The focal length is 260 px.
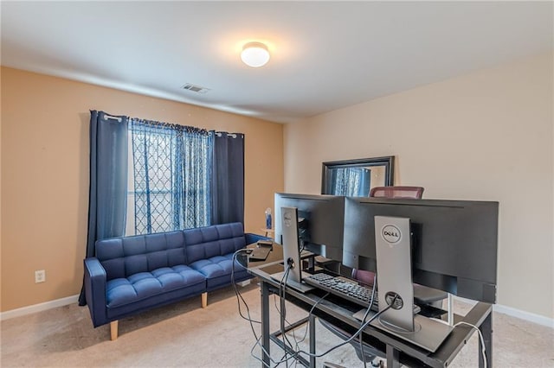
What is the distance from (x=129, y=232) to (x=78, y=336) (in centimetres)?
118

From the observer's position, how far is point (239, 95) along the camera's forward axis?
11.0ft

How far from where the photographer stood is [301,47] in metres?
2.20

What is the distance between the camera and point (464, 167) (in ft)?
9.21

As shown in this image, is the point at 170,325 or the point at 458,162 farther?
the point at 458,162

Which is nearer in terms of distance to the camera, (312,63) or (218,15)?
(218,15)

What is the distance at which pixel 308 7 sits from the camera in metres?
1.72

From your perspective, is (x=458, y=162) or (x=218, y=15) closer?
(x=218, y=15)

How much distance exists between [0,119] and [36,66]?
619mm

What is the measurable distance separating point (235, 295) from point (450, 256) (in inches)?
102

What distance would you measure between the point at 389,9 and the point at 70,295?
3.99 metres

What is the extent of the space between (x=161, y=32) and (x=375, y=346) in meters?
2.43

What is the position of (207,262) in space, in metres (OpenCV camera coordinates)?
(-0.83, 0.93, 3.08)

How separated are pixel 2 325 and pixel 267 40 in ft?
11.5

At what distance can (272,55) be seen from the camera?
2.34 m

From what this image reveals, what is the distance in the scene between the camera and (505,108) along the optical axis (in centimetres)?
255

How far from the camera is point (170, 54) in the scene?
7.59ft

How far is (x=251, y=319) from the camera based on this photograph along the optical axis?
2.49 meters

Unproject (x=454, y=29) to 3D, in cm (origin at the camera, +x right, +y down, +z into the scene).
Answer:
(135, -118, 197)

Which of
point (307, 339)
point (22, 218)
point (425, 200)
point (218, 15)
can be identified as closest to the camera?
point (425, 200)

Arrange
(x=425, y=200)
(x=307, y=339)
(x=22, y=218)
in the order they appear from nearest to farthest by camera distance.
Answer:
(x=425, y=200) < (x=307, y=339) < (x=22, y=218)

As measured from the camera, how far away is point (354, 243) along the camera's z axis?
117cm

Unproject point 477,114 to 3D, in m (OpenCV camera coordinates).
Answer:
(2.11, -0.73, 2.71)
